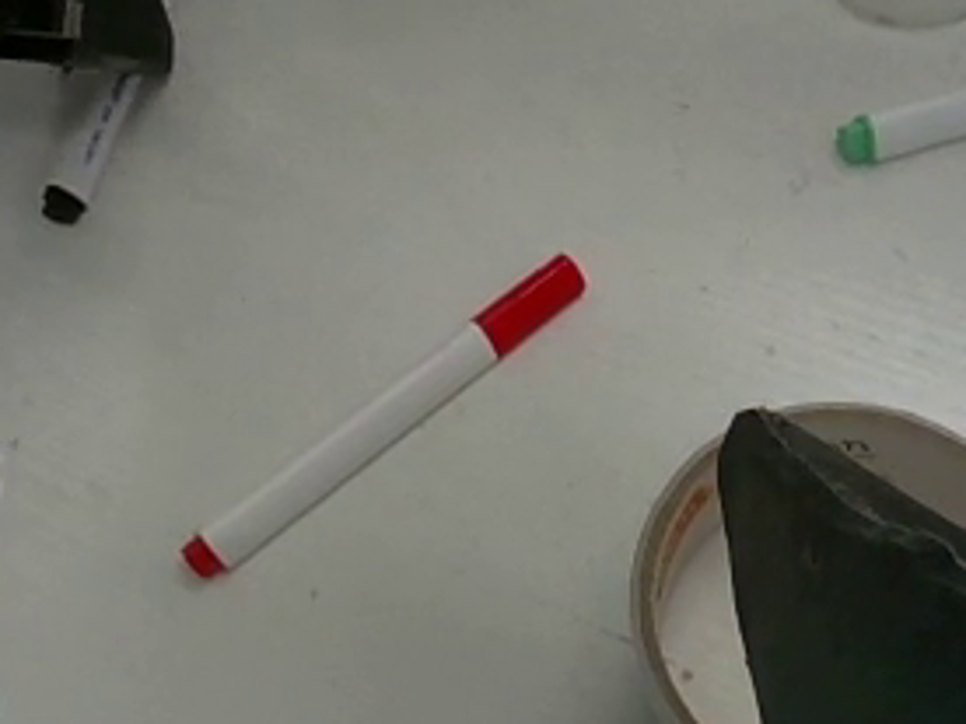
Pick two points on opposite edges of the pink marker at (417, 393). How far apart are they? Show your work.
Real size: about 12.3 cm
Edges: (194, 568), (578, 269)
Apparent size = sqrt((578 - 194)^2 + (568 - 269)^2) = 487 px
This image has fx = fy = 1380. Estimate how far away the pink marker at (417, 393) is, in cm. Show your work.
Distance = focal length * real size / apparent size = 1380 * 12.3 / 487 = 34.9 cm
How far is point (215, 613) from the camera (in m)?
0.338
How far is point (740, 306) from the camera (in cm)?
35.0
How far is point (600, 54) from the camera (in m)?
0.396
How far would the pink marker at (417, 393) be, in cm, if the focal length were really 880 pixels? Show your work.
Distance = focal length * real size / apparent size = 880 * 12.3 / 487 = 22.2 cm
